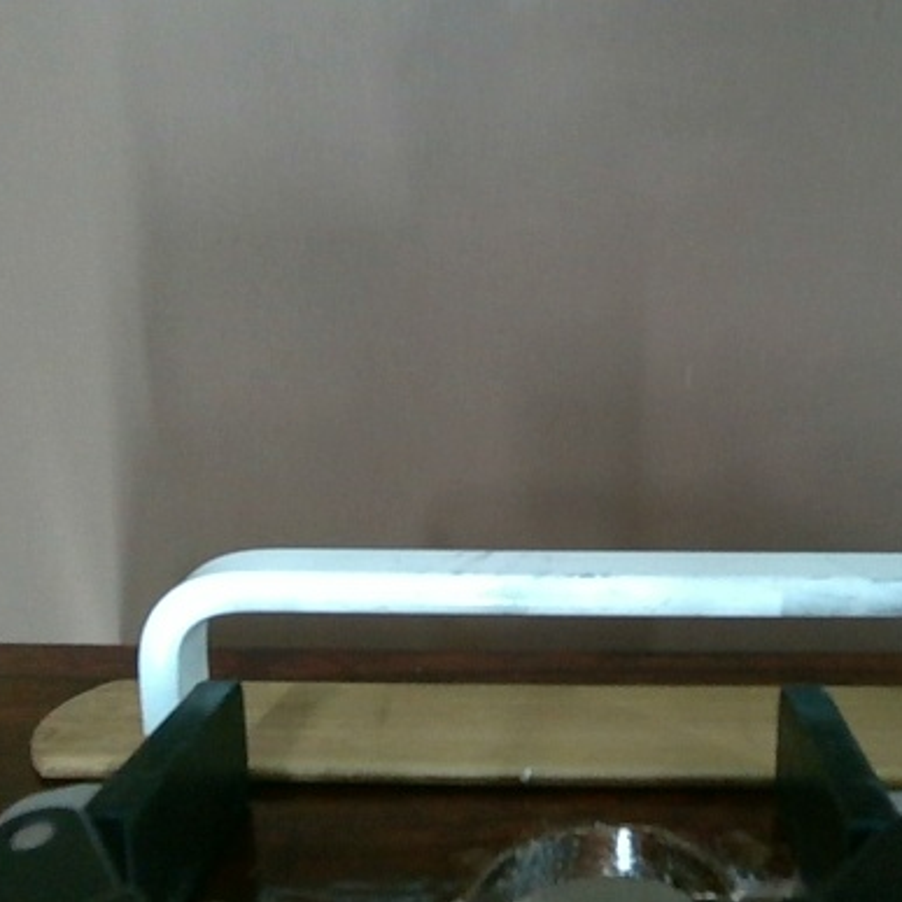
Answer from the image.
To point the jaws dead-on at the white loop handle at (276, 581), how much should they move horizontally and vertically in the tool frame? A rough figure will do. You'd move 4cm left and 3cm up.
